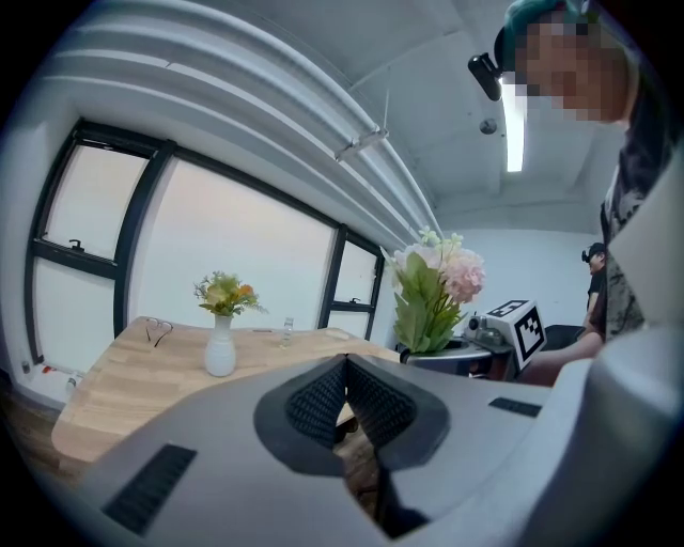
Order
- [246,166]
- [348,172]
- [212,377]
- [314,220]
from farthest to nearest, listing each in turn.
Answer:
1. [314,220]
2. [348,172]
3. [246,166]
4. [212,377]

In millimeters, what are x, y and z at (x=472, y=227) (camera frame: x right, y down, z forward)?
(2358, -856, 2405)

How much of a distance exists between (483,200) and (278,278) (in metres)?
3.619

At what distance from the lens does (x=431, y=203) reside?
282.9 centimetres

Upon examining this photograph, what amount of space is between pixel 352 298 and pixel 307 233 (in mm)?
966

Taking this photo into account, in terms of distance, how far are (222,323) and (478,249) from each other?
334.9 centimetres

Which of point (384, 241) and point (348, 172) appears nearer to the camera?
point (348, 172)

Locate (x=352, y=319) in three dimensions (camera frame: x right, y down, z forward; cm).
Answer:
(11.4, 58.8, 200.3)

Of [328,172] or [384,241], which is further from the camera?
[384,241]

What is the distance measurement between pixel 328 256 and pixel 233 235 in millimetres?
924

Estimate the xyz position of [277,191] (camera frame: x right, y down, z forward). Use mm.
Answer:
(-530, -664, 1163)

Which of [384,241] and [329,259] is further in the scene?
[384,241]

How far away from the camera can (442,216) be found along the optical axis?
9.207 ft

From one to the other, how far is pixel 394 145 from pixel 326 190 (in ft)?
4.487

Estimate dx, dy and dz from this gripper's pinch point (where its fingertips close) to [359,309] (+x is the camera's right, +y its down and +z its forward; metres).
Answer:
(0.206, 0.407, 1.943)

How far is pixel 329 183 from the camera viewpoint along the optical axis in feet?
3.961

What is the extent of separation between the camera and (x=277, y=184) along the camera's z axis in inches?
43.04

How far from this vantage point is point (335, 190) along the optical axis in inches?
49.11

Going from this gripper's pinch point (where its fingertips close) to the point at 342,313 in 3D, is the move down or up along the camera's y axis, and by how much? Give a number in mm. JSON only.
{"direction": "down", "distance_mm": 416}

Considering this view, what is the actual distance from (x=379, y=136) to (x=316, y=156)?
1.691 feet

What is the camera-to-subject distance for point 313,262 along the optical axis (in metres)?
1.553

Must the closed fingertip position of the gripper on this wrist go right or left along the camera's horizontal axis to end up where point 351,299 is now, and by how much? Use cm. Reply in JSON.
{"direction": "right", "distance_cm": 8.9}

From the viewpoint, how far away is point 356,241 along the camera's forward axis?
1886 millimetres

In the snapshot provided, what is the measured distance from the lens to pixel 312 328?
1601mm

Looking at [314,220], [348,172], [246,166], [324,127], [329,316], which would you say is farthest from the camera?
[329,316]

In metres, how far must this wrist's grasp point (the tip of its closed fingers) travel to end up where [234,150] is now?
1.204

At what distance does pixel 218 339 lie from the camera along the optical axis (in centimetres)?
39.8
